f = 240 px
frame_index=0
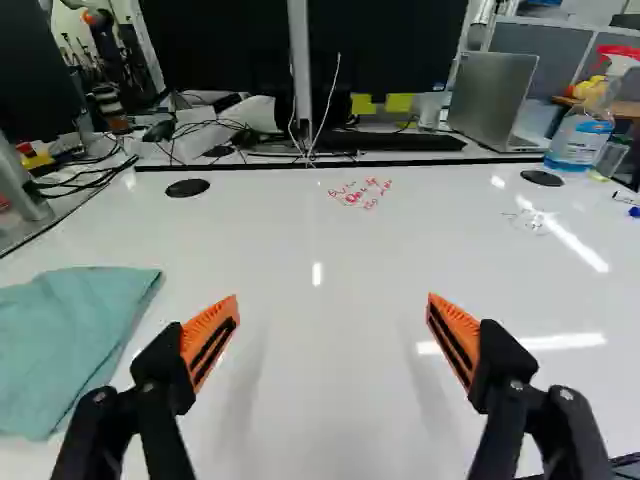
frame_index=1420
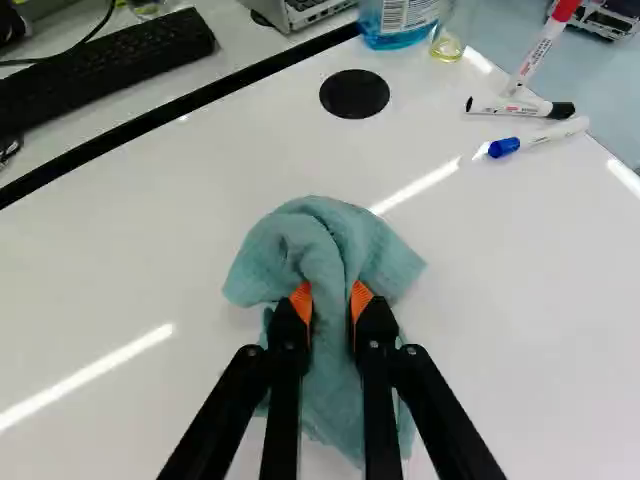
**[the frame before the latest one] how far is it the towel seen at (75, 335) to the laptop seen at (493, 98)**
38.6 inches.

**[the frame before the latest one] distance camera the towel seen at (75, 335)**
9.1 inches.

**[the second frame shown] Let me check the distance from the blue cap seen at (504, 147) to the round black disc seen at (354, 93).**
7.4 inches.

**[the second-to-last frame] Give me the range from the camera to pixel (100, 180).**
22.3 inches.

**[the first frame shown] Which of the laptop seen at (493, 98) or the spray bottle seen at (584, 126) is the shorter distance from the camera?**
The spray bottle.

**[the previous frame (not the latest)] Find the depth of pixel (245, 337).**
10.0 inches.

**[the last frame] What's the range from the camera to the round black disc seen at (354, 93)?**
12.1 inches.

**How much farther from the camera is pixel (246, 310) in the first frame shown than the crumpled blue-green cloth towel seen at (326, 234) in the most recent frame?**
5.0 inches.

